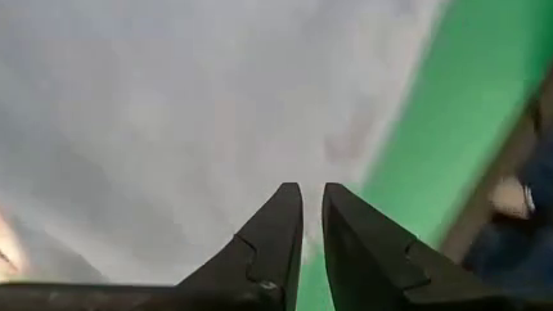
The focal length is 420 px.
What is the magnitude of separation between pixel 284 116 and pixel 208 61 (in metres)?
0.049

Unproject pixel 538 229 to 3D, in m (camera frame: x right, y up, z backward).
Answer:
(0.261, -0.073, -0.429)

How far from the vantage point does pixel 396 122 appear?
0.795 ft

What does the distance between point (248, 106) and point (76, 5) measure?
9.4 cm

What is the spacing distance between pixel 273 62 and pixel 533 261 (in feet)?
1.148

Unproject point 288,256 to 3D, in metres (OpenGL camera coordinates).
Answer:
(0.002, -0.016, -0.069)

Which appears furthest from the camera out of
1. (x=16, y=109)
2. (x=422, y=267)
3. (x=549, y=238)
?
(x=549, y=238)

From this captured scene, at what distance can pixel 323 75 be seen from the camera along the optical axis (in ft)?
0.738

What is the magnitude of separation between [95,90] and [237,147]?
0.073 metres

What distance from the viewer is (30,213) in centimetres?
18.5

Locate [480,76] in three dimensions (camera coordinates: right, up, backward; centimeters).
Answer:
(12.5, 4.9, -25.7)

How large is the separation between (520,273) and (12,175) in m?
0.426

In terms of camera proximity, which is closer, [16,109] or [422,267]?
[422,267]

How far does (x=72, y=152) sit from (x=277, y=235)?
14.8cm

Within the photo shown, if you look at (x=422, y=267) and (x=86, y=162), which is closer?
(x=422, y=267)

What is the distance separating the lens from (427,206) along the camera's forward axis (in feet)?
0.832

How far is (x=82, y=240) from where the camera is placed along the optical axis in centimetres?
19.5

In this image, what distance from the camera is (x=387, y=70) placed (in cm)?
23.7

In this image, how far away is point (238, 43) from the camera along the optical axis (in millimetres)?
209

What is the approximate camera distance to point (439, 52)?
24.7cm

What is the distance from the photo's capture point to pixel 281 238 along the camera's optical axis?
0.075 meters

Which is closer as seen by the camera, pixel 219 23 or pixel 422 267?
pixel 422 267

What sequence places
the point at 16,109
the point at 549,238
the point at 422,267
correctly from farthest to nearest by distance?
the point at 549,238 > the point at 16,109 > the point at 422,267
